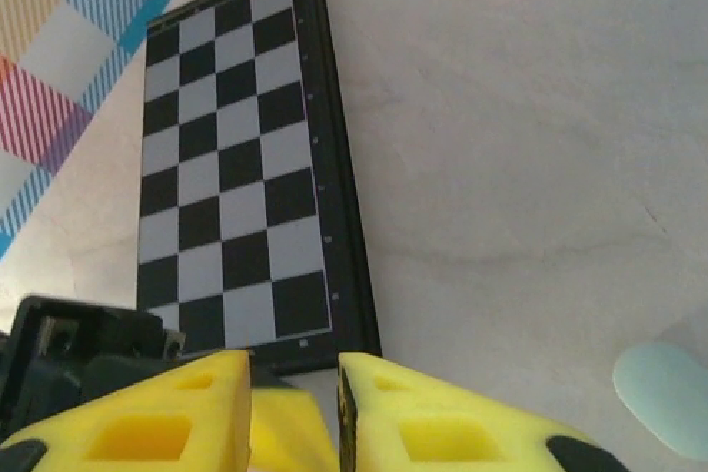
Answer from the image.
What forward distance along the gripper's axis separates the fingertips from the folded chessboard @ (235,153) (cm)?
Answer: 34.4
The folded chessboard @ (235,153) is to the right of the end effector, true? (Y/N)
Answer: N
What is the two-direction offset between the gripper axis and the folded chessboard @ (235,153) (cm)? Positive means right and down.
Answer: [-4.3, 11.6]
